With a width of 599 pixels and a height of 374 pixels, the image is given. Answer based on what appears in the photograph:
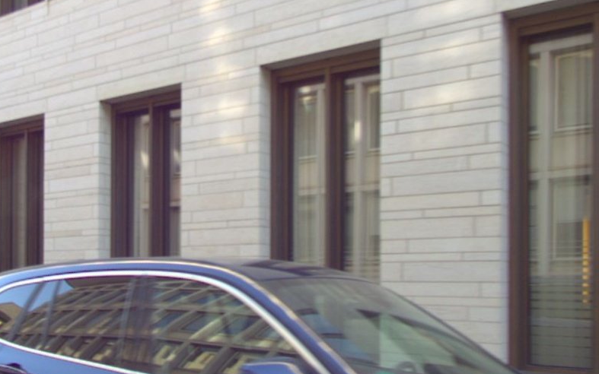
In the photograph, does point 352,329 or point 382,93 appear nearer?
point 352,329

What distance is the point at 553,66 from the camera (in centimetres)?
719

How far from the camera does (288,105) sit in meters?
8.26

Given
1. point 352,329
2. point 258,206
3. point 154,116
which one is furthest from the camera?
point 154,116

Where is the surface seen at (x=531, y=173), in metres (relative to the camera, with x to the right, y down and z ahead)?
(1.92, -0.09, 6.93)

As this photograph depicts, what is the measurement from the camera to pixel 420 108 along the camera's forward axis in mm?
7092

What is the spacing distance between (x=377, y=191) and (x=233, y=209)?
4.86 ft

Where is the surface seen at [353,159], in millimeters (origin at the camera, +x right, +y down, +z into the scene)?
(527, -264, 8027)

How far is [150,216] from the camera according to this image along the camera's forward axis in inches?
373

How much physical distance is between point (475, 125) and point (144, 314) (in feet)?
14.3

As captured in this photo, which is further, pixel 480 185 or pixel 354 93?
pixel 354 93

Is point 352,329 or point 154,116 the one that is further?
point 154,116

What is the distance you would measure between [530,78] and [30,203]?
663 centimetres

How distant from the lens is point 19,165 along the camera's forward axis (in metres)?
10.8

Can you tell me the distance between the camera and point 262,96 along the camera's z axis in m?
8.04

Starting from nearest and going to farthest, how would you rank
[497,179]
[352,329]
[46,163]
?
1. [352,329]
2. [497,179]
3. [46,163]

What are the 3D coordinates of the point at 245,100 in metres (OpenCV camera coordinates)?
(-0.58, -0.88, 8.11)

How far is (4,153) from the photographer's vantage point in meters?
10.6

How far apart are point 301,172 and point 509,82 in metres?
2.40

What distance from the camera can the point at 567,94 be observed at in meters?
7.13

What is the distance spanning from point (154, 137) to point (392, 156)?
9.47 ft

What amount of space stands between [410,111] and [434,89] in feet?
0.89

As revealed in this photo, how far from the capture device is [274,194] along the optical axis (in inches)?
316
